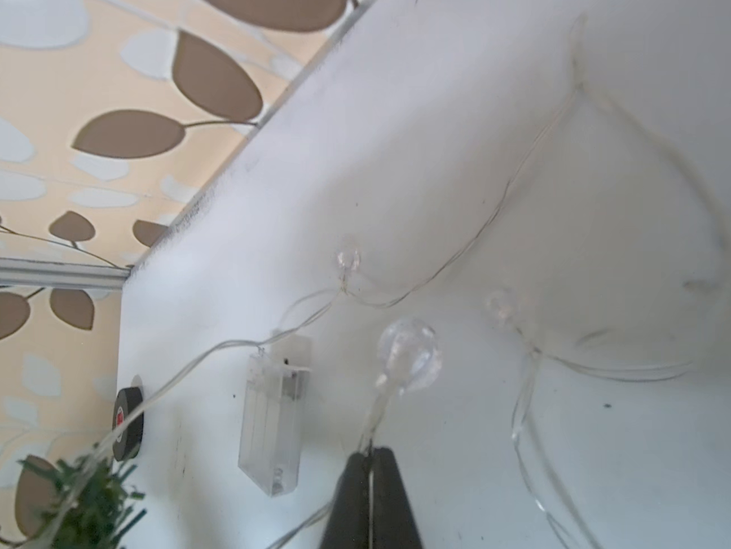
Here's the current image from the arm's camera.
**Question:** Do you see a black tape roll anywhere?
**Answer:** Yes

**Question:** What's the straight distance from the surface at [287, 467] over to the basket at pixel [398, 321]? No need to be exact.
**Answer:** No basket in this image

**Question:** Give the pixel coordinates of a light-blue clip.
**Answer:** No light-blue clip in this image

